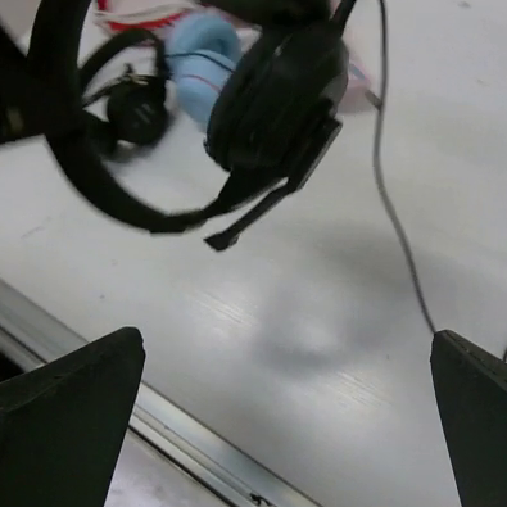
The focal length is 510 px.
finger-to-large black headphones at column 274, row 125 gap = 4.8 inches
